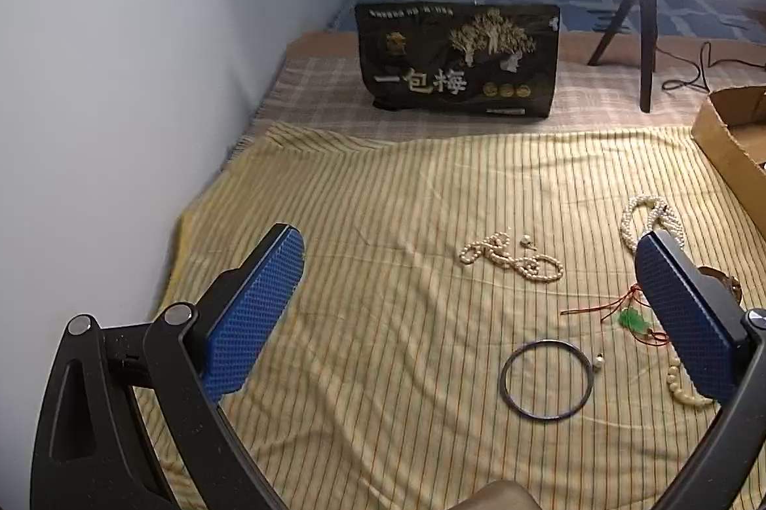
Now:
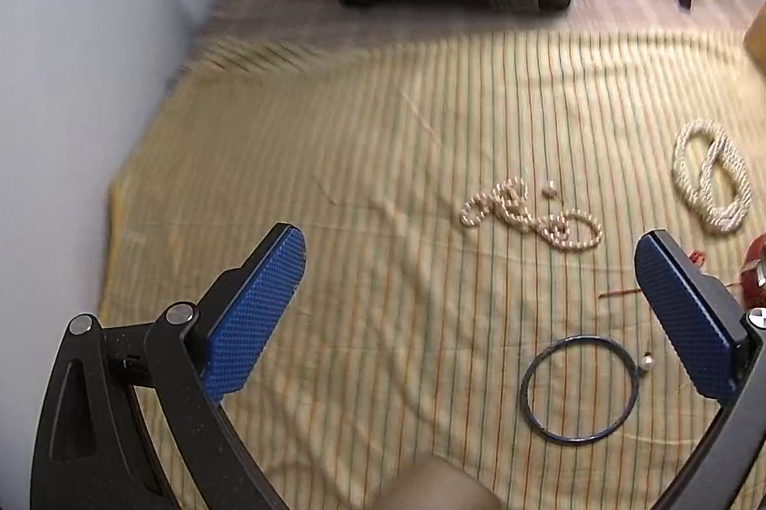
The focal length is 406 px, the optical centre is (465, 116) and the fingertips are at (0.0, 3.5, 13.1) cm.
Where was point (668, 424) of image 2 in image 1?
[620, 411]
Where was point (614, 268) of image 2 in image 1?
[573, 294]
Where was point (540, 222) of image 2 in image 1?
[517, 262]
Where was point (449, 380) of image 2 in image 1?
[447, 367]
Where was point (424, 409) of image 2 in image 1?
[427, 388]
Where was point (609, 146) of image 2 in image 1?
[572, 212]
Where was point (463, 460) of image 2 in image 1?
[454, 429]
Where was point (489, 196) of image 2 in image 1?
[481, 243]
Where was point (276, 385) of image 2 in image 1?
[313, 369]
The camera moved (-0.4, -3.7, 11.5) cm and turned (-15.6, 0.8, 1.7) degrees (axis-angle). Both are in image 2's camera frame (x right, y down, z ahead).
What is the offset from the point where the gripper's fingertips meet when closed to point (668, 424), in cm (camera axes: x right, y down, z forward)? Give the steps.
Same point in image 1: (620, 411)
Lens distortion: too large to triangulate
Depth by eye ≈ 16.9 cm
Right of the camera ≈ 12.4 cm
Down from the camera ≈ 18.9 cm
Offset = (right, down, depth) − fingertips = (12.4, 18.9, 16.9) − (0.0, 3.5, 13.1) = (12.4, 15.4, 3.8) cm
Between the fingers? no
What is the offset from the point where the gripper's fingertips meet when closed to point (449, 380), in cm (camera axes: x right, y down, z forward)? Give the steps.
Same point in image 1: (447, 367)
Lens distortion: large, but it mostly cancels out here
Corrected for the turn = (447, 367) rotated by (15.6, -0.8, -1.7) degrees = (449, 234)
Disparity in y = 234 − 380 = -146 px
Pixels from centre = 234 − 116 = 118 px
Depth = (focal length × move down − pixels from centre × move ahead) / disparity = (406 × (-3.7) − 118 × 11.5) / (-146) = (-1502.2 − 1357) / (-146) = -2859.2 / (-146) = 19.6 cm
Right of the camera ≈ -0.9 cm
Down from the camera ≈ 15.1 cm
Offset = (right, down, depth) − fingertips = (-0.9, 15.1, 19.6) − (0.0, 3.5, 13.1) = (-0.9, 11.6, 6.5) cm
Between the fingers? no
